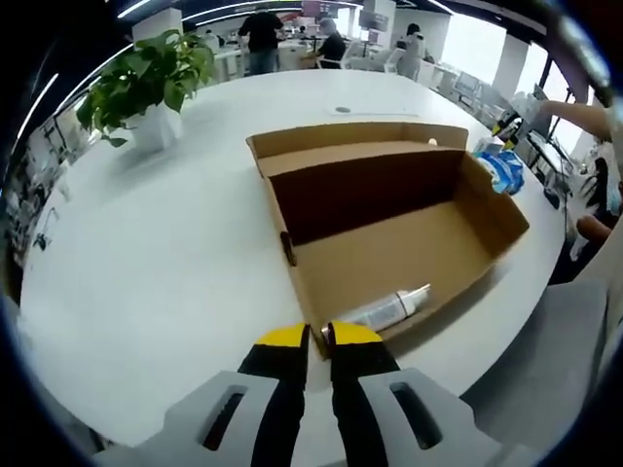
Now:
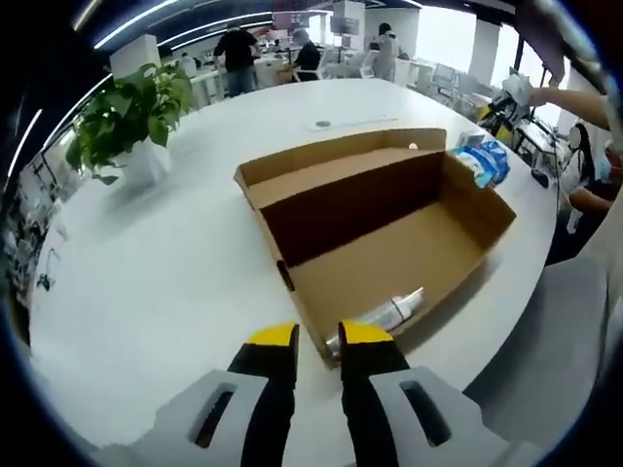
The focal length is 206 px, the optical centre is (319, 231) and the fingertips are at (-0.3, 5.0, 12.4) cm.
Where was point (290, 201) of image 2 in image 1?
[302, 175]
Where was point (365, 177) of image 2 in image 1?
[381, 163]
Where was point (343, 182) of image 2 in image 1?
[357, 163]
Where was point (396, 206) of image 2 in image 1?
[410, 199]
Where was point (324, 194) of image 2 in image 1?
[337, 174]
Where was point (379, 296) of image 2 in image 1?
[385, 287]
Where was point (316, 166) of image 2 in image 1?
[332, 147]
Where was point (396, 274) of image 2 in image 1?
[406, 267]
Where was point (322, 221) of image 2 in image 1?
[333, 200]
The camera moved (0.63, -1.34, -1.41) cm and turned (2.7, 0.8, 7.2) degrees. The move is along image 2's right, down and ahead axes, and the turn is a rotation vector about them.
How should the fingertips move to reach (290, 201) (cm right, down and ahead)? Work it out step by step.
Match in image 1: (302, 175)
Lens distortion: too large to triangulate
Depth ~ 20.3 cm
Right of the camera = (x - centre x) * depth / focal length = (290 - 319) * 20.3 / 206 = -2.9 cm
Down from the camera = (y - centre y) * depth / focal length = (201 - 231) * 20.3 / 206 = -3.0 cm
From the fingertips = (right, down, depth) - fingertips = (-2.9, -3.0, 20.3) - (-0.3, 5.0, 12.4) = (-2.6, -8.0, 7.9) cm
Would closing now pinch that exact spot? no
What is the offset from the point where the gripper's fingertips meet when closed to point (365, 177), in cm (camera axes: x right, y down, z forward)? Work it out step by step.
Match in image 1: (381, 163)
Lens distortion: too large to triangulate
Depth ~ 22.9 cm
Right of the camera ~ 5.4 cm
Down from the camera ~ -6.3 cm
From the fingertips = (right, down, depth) - fingertips = (5.4, -6.3, 22.9) - (-0.3, 5.0, 12.4) = (5.7, -11.3, 10.5) cm
Would closing now pinch that exact spot? no
